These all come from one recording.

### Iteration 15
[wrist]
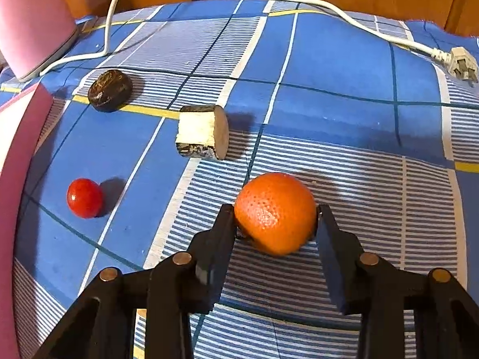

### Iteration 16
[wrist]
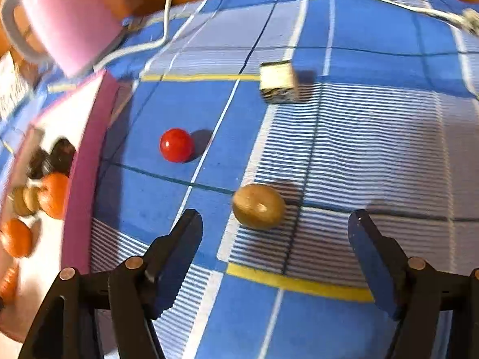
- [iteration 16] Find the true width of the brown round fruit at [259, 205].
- 2.9 cm
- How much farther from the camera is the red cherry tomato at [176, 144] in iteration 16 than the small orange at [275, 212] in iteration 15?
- 7.0 cm
